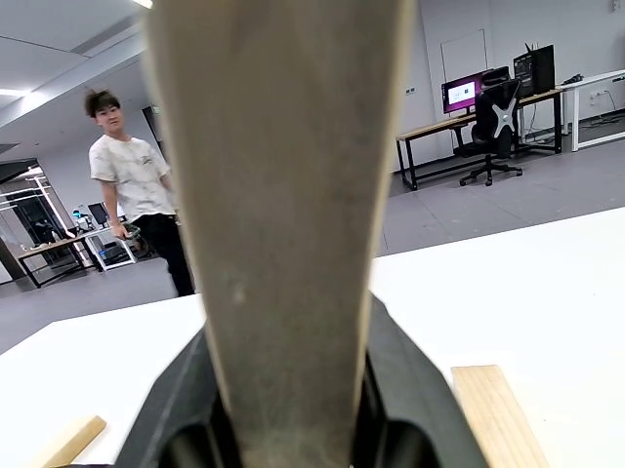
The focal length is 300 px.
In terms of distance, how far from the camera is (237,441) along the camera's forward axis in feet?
0.21

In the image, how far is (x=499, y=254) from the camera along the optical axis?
1.208 ft

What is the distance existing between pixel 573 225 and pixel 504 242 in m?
0.08

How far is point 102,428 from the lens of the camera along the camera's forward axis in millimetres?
317

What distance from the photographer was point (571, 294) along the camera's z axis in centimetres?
28.1

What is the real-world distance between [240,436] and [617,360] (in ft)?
0.94

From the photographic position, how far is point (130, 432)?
0.187 feet

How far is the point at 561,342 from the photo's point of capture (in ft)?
0.79

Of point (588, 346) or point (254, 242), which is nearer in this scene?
point (254, 242)

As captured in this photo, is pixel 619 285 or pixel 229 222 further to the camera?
pixel 619 285

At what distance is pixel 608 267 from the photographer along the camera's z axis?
0.29 metres

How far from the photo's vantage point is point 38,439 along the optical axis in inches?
13.16

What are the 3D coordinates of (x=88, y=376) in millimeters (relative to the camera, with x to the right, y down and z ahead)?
(-313, 167, 424)

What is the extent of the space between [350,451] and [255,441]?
0.80 inches

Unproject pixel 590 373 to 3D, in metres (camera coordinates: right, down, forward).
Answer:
(0.205, 0.082, 0.212)

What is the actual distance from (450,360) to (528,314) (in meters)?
0.09

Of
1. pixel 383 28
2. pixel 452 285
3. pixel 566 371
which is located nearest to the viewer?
pixel 383 28

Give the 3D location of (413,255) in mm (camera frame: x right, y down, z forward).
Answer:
(155, -6, 431)

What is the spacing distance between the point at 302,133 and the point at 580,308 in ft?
1.10

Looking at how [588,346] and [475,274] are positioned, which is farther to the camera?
[475,274]

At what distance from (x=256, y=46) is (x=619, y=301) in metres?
0.36

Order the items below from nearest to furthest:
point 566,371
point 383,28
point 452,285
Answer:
point 383,28 → point 566,371 → point 452,285

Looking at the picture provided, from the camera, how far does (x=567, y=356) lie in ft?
0.75
